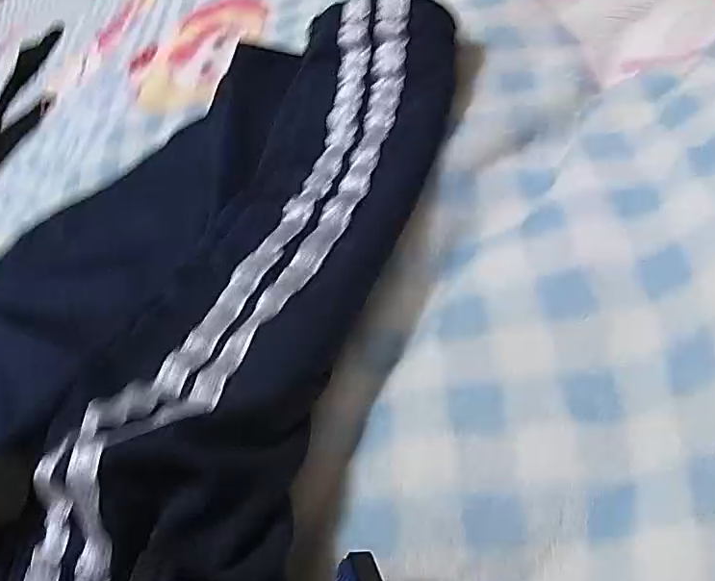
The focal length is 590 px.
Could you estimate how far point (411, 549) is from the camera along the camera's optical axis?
131 millimetres

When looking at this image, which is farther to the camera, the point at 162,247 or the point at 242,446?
the point at 162,247

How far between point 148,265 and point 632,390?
0.20 m

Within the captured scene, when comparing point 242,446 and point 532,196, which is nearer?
point 242,446

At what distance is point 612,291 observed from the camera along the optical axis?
0.14 metres

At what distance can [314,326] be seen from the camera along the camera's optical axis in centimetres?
16.3

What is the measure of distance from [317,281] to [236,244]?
0.135ft

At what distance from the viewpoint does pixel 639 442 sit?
0.12 m

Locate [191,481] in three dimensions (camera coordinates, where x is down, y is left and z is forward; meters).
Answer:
(0.045, 0.039, 0.130)

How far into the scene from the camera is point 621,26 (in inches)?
8.31

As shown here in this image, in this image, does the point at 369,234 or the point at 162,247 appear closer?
the point at 369,234

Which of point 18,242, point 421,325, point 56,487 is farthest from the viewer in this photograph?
point 18,242

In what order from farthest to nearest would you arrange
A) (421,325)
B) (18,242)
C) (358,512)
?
(18,242) > (421,325) > (358,512)

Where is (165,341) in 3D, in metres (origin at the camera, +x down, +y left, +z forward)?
(0.014, 0.057, 0.168)

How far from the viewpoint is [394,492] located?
142mm

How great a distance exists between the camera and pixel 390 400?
0.517 feet

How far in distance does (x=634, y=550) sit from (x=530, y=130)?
0.14 m

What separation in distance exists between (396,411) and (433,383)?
0.040ft

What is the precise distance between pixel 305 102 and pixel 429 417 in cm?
14.4

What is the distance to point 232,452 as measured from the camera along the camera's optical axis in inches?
5.41

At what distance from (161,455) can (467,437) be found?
7.4 cm

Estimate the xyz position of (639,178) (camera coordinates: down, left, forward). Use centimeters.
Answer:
(-3.6, -8.3, 15.8)

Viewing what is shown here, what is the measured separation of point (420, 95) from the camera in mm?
209
